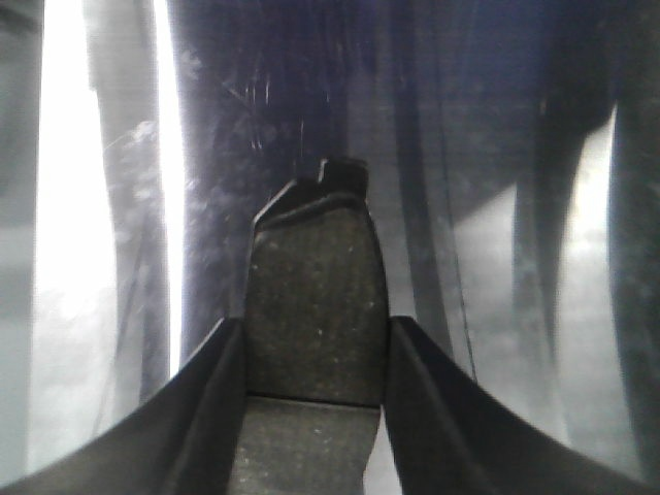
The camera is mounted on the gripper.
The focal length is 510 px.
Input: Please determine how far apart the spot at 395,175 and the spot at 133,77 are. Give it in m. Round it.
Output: Estimated: 0.13 m.
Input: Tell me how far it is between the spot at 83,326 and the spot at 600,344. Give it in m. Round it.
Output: I get 0.22 m.
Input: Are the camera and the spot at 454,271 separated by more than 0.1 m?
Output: Yes
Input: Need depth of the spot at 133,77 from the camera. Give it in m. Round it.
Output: The spot at 133,77 sits about 0.23 m away.
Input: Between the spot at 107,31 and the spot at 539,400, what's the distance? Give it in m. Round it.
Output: approx 0.25 m
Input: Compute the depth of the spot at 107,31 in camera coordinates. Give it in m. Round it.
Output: The spot at 107,31 sits about 0.23 m away.
